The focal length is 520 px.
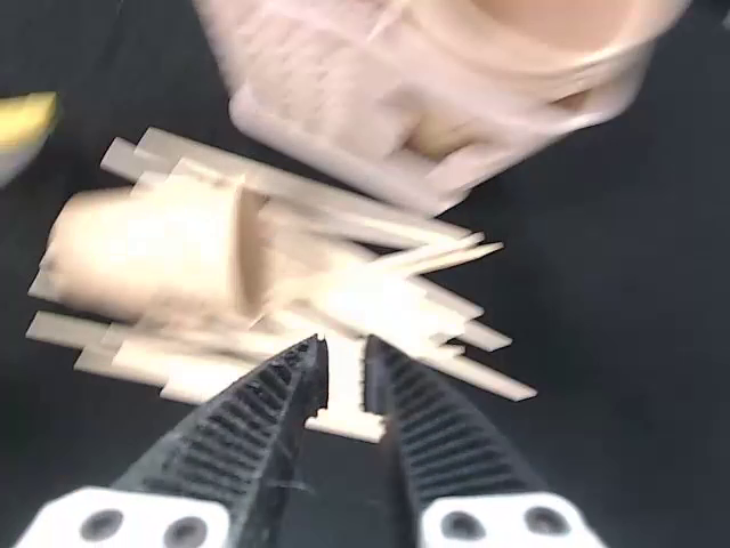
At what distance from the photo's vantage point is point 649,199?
31.1 cm

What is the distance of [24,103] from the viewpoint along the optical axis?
0.895ft

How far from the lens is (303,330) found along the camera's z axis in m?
0.290

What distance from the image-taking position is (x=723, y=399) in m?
0.316

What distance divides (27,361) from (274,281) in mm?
136

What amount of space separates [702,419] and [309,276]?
0.253 metres

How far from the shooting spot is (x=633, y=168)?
310 millimetres

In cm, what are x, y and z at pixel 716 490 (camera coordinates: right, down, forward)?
(22.0, 13.7, 31.6)

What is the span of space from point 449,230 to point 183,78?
16.8 centimetres

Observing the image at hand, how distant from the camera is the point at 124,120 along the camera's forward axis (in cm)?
27.8

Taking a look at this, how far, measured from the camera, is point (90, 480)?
0.918 feet

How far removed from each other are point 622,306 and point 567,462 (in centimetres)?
9.8

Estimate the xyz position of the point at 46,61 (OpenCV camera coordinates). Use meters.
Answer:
(-0.165, -0.108, 0.273)

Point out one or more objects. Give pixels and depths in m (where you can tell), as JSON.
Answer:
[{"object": "chopstick", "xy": [341, 394], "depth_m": 0.293}, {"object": "beige slotted basket", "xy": [341, 79]}]

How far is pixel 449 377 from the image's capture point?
29.9 cm
